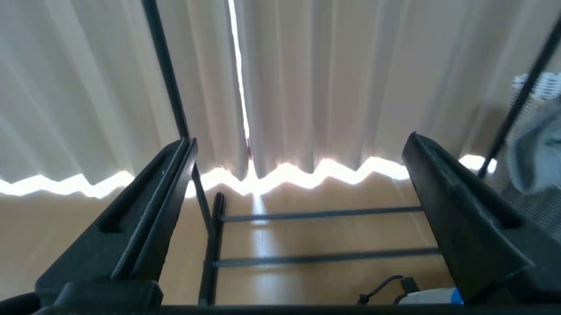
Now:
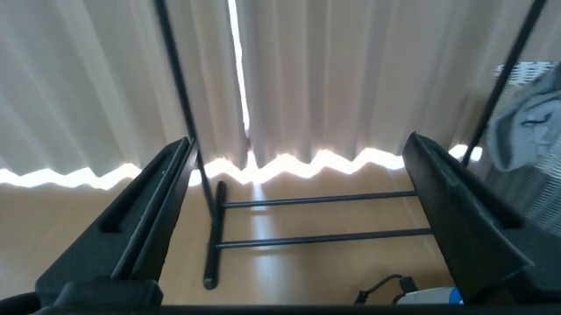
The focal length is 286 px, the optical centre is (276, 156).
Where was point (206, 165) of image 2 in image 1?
[203, 176]
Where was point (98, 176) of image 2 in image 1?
[92, 184]
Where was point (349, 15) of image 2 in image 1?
[355, 20]
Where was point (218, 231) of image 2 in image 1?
[215, 247]
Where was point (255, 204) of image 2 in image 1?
[255, 218]
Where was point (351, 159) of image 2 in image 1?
[356, 169]
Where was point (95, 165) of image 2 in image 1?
[89, 172]
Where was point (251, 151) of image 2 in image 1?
[251, 160]
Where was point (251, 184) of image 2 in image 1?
[250, 195]
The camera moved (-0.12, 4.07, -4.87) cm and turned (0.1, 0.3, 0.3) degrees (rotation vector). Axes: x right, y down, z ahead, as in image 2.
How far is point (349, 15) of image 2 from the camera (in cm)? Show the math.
In image 1: (355, 20)
Lens distortion: small
Corrected for the turn = (355, 20) rotated by (-0.1, -0.3, -0.3) degrees = (353, 20)
Disparity in y = 20 - 15 = 5 px, too small to triangulate
Depth by eye ≈ 81.4 cm
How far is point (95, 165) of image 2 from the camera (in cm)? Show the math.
In image 1: (89, 172)
Lens distortion: small
Corrected for the turn = (89, 172) rotated by (-0.1, -0.3, -0.3) degrees = (87, 174)
Disparity in y = 174 - 165 = 9 px, too small to triangulate
Depth by eye ≈ 112.0 cm
